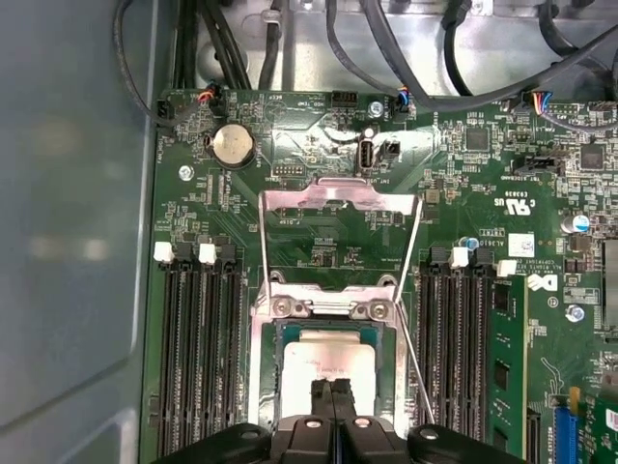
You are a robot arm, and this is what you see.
(1) What's the z-distance of the spot at (379, 164) from the camera? Round it.
Solution: 19 centimetres
(2) Would you say the spot at (324, 372) or the spot at (178, 60) is farther from the camera?
Solution: the spot at (178, 60)
(3) Which lies at the greater depth: the spot at (341, 416) or the socket at (333, 307)?
Solution: the socket at (333, 307)
(4) Depth check: is the spot at (95, 317) in front of the spot at (25, 165) from the camera's point of view? Return a boolean.
Solution: false
